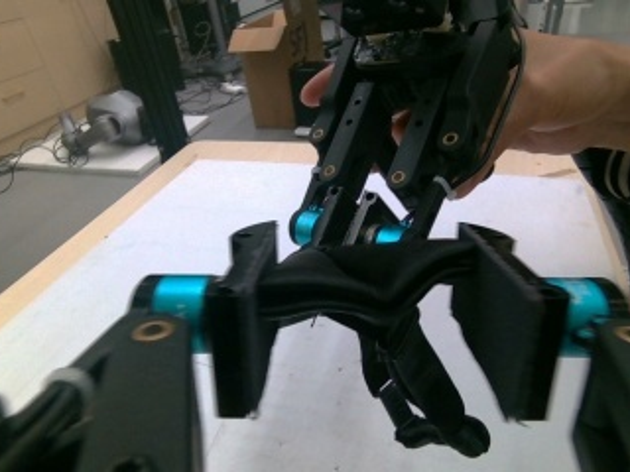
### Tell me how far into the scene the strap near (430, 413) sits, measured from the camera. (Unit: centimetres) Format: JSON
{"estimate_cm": 12.8}

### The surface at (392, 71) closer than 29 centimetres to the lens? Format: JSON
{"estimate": true}

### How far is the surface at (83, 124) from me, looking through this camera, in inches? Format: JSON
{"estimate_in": 97.8}

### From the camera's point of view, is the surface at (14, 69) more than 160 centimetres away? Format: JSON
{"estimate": true}

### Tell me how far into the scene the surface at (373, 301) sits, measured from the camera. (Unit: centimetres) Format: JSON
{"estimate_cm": 8.4}

